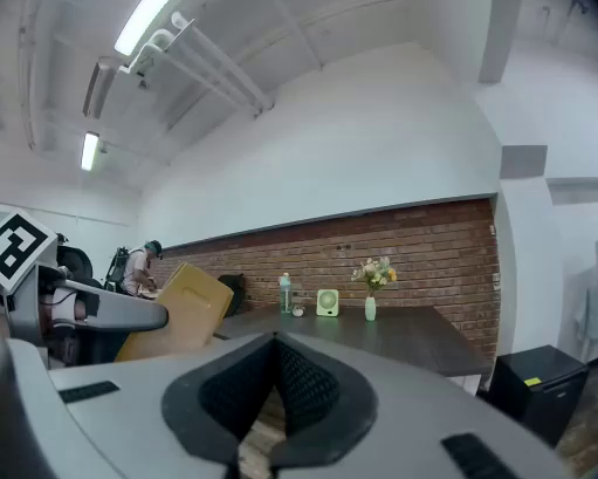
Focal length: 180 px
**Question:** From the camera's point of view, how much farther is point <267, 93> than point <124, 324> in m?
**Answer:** ~1.71m

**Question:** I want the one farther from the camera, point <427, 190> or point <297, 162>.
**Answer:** point <297, 162>

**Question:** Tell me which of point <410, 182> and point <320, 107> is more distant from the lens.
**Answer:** point <320, 107>

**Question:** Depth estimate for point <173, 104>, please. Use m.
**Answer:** ~1.77m

